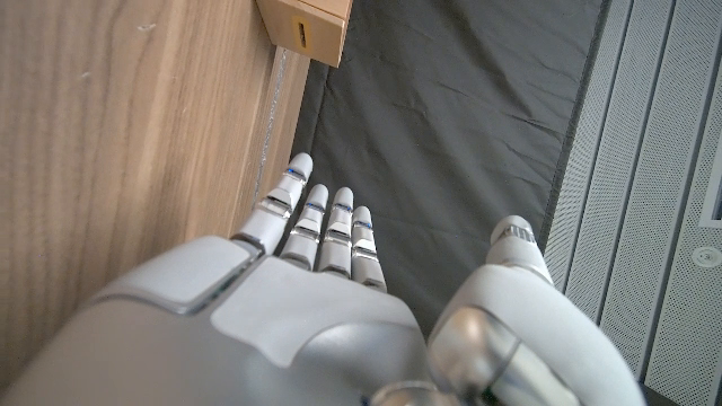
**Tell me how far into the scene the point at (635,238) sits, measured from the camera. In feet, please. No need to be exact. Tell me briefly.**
It's roughly 4 feet from the lens.

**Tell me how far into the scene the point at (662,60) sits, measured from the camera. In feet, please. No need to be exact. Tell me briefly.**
It's roughly 4 feet from the lens.

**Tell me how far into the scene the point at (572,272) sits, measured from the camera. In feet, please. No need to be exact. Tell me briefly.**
It's roughly 5 feet from the lens.

